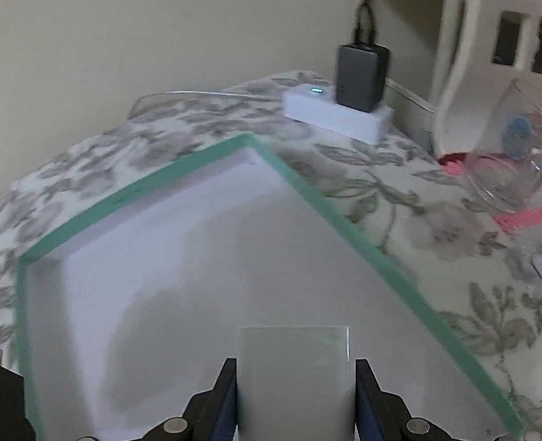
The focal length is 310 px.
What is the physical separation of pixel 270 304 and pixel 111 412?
0.120m

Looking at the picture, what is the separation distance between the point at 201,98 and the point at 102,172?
178 millimetres

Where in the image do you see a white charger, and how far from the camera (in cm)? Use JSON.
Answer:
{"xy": [293, 384], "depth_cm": 9.0}

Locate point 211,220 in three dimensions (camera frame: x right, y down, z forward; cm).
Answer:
(-4.6, -0.1, 23.9)

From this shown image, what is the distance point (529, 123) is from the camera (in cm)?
18.7

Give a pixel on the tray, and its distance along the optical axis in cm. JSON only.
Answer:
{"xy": [165, 177], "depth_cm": 25.3}

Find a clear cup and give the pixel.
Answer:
(522, 144)

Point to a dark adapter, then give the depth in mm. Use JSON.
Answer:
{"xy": [363, 78], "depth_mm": 268}

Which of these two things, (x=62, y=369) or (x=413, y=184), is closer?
(x=62, y=369)

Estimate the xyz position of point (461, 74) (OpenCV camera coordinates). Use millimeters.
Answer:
(172, -149, 234)

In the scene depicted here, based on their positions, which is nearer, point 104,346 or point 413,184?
point 104,346

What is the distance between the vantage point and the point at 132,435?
132mm

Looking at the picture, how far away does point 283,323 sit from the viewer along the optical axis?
0.571 feet

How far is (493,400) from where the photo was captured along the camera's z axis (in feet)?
0.349

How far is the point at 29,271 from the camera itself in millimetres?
209

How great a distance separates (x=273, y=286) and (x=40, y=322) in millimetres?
187

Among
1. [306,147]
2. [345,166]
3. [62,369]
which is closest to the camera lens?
[62,369]

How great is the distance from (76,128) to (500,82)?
561mm

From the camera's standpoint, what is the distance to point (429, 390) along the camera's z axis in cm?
13.5

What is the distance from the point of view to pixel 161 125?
372 millimetres

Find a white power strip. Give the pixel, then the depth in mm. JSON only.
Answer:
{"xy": [338, 111], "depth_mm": 306}

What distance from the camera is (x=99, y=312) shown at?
0.191 m
